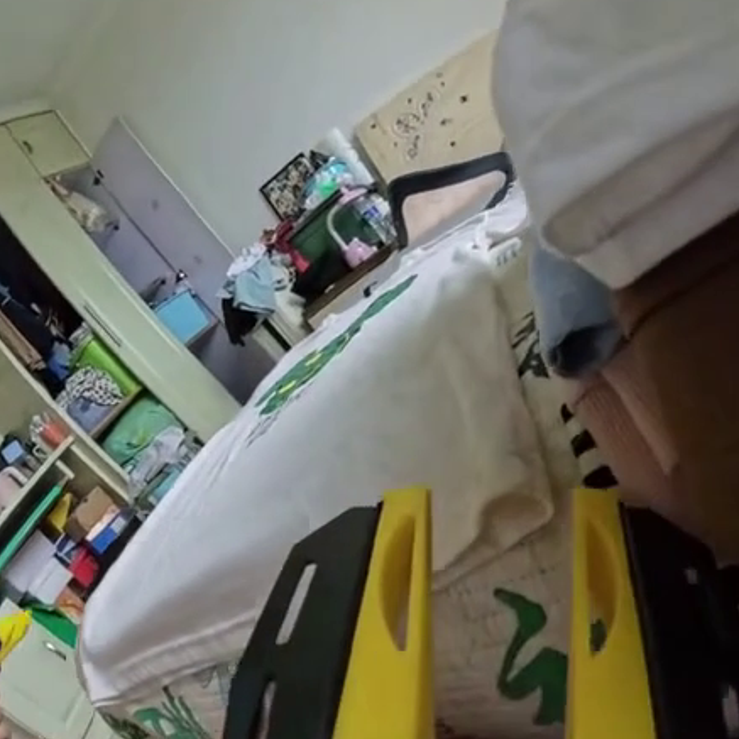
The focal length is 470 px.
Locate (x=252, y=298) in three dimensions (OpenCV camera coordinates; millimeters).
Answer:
(-561, -348, 2324)

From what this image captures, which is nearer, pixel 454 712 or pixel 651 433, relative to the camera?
pixel 651 433

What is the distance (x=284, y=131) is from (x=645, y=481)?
2769 mm

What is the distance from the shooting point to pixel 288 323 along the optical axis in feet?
7.83

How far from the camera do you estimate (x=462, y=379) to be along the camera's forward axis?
245mm

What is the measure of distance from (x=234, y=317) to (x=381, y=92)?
1.30m

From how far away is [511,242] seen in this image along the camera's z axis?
0.47 meters

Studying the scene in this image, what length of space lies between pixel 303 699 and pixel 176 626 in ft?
1.02

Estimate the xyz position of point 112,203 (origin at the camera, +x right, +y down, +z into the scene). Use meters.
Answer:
(-1.676, -1.116, 2.900)

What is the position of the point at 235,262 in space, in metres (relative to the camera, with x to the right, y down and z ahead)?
(-0.668, -0.537, 2.390)

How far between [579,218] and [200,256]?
10.395 feet

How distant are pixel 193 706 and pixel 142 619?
0.09m

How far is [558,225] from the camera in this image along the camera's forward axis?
7.7 centimetres

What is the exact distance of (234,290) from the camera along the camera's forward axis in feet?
7.70

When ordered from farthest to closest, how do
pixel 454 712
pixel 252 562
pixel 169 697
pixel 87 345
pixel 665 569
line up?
pixel 87 345 → pixel 169 697 → pixel 252 562 → pixel 454 712 → pixel 665 569

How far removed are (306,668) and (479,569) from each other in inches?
4.93

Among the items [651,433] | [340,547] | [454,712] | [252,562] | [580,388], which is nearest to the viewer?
[340,547]

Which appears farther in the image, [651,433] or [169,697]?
[169,697]

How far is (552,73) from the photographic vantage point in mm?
83

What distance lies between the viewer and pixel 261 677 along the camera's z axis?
69 mm

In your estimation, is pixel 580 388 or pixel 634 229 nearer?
pixel 634 229

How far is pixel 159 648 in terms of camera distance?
32.9cm

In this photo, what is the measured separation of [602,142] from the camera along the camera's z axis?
0.228 feet
